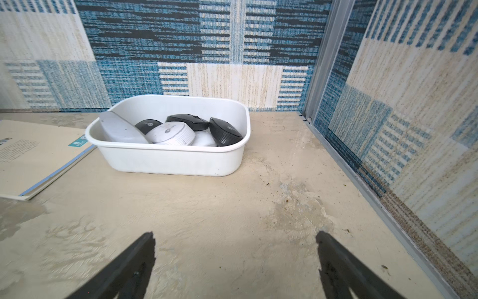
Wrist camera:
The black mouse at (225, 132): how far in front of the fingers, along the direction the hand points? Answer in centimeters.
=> Approximately 21.5 centimetres.
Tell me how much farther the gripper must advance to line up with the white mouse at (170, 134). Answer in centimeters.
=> Approximately 17.9 centimetres.
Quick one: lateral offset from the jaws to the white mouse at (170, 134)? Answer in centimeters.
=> Left 10.4 centimetres.
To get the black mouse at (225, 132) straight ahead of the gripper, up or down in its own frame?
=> Down.
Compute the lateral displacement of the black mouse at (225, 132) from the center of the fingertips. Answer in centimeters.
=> Left 2.1 centimetres.
